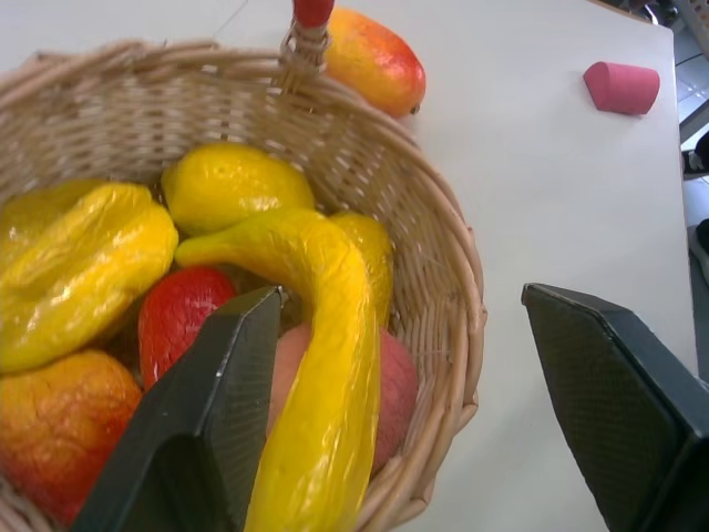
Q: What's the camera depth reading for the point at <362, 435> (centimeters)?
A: 13
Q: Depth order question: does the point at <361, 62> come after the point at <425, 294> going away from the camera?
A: Yes.
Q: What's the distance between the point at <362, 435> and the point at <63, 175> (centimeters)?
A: 17
